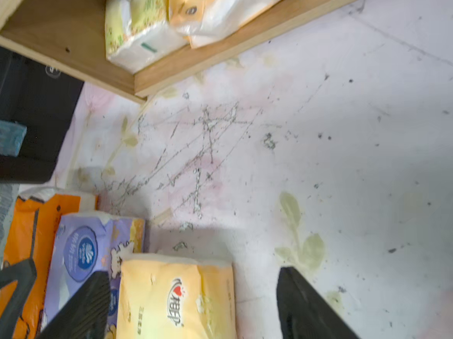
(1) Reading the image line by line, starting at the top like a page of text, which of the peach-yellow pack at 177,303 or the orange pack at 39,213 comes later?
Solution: the peach-yellow pack
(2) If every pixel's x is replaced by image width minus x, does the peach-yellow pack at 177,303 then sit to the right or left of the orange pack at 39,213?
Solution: left
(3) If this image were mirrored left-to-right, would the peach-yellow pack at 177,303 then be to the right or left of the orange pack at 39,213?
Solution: left
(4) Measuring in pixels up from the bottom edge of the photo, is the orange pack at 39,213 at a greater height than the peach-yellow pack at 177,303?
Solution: yes
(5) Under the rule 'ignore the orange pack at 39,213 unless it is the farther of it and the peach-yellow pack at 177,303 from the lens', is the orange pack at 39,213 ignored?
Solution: no
